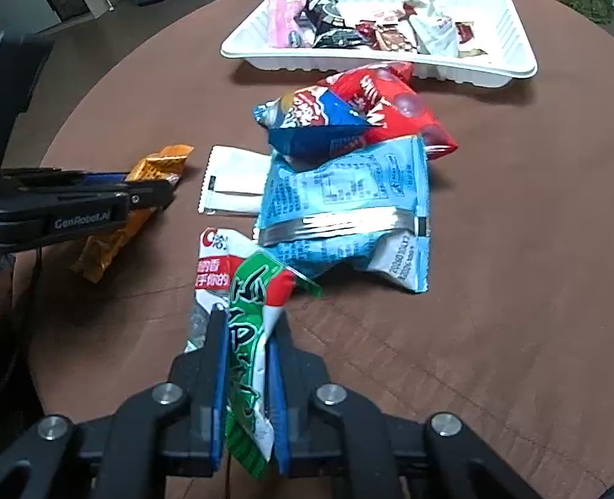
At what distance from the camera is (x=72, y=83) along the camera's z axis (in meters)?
1.618

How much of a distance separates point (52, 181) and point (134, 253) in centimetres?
7.7

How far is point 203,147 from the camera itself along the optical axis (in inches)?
11.58

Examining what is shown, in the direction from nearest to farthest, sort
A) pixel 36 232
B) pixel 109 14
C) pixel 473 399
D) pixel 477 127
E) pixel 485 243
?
pixel 36 232
pixel 473 399
pixel 485 243
pixel 477 127
pixel 109 14

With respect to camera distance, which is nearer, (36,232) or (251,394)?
(251,394)

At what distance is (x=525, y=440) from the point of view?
14.5 centimetres

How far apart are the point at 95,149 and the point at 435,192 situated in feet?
1.058

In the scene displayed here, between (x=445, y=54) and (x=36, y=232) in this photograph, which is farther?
(x=445, y=54)

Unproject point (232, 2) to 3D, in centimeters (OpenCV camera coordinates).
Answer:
(-9.9, -36.9, 47.0)

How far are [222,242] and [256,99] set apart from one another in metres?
0.229

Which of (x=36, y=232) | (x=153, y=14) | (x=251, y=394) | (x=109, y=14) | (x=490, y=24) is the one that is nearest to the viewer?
(x=251, y=394)

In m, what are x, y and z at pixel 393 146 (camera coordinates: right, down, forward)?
(0.045, -0.052, 0.186)

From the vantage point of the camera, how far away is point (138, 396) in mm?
71

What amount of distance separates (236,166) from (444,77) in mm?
181

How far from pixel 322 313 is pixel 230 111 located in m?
0.207

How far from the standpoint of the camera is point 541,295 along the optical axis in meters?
0.181

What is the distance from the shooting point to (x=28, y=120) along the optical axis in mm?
1562

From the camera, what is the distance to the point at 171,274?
0.741 ft

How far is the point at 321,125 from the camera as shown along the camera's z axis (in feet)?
0.608

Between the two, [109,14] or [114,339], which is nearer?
[114,339]

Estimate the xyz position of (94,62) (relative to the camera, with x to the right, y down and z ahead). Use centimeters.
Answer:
(-116.6, -105.6, 169.1)

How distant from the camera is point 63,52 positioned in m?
2.000

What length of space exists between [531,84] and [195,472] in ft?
1.150
